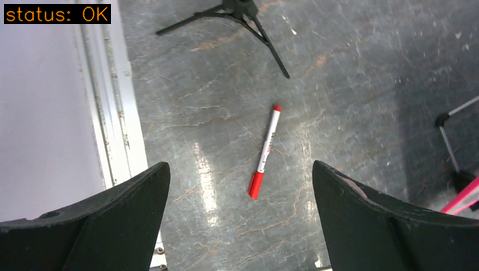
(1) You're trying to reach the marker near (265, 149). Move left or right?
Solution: right
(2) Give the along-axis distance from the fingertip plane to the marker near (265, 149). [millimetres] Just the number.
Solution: 131
